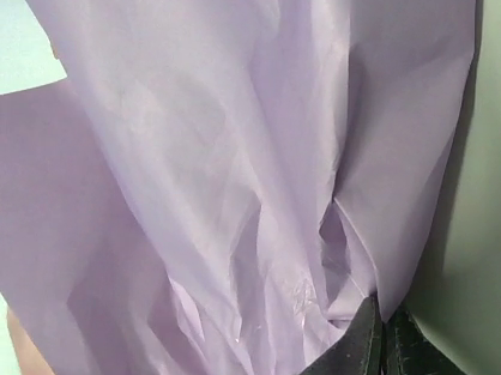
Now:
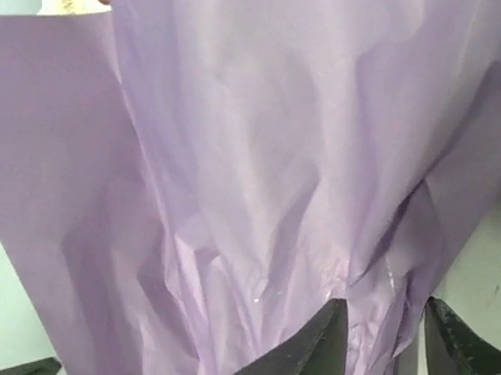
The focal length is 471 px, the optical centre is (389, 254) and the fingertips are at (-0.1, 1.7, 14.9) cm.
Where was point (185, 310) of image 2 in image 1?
[200, 350]
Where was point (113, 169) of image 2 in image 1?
[110, 221]
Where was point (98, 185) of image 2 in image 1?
[98, 238]
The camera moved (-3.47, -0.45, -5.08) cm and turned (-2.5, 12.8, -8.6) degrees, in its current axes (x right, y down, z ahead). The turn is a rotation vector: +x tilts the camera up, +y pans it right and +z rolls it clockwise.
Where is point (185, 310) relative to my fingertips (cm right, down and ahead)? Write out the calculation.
Same point in image 1: (200, 350)
Lens distortion: small
With the camera's turn undone = (200, 350) rotated by (2.5, -12.8, 8.6) degrees = (53, 298)
Disparity in x = 53 − 185 = -132 px
Pixels from centre = 53 − 389 = -336 px
Depth = (focal length × move right − pixels from centre × move ahead) ÷ disparity = (471 × (-3.47) − (-336) × (-5.08)) ÷ (-132) = (-1634.37 − 1706.88) ÷ (-132) = -3341.25 ÷ (-132) = 25.3 cm
Right of the camera = (x − centre x) × depth ÷ focal length = (185 − 389) × 25.3 ÷ 471 = -11.0 cm
Down from the camera = (y − centre y) × depth ÷ focal length = (310 − 254) × 25.3 ÷ 471 = 3.0 cm
From the fingertips = (right, down, depth) − fingertips = (-11.0, 3.0, 25.3) − (-0.1, 1.7, 14.9) = (-10.9, 1.3, 10.4) cm
If I closed now, would that point be between the fingertips? no
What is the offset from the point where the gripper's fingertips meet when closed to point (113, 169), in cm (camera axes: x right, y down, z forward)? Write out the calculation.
Same point in image 1: (110, 221)
Lens distortion: small
With the camera's turn undone = (110, 221) rotated by (2.5, -12.8, 8.6) degrees = (-47, 134)
Disparity in x = -47 − 113 = -160 px
Pixels from centre = -47 − 389 = -436 px
Depth = (focal length × move right − pixels from centre × move ahead) ÷ disparity = (471 × (-3.47) − (-436) × (-5.08)) ÷ (-160) = (-1634.37 − 2214.88) ÷ (-160) = -3849.25 ÷ (-160) = 24.1 cm
Right of the camera ≈ -14.3 cm
Down from the camera ≈ -4.4 cm
From the fingertips = (right, down, depth) − fingertips = (-14.3, -4.4, 24.1) − (-0.1, 1.7, 14.9) = (-14.2, -6.1, 9.2) cm
If I closed now, would that point be between the fingertips? no
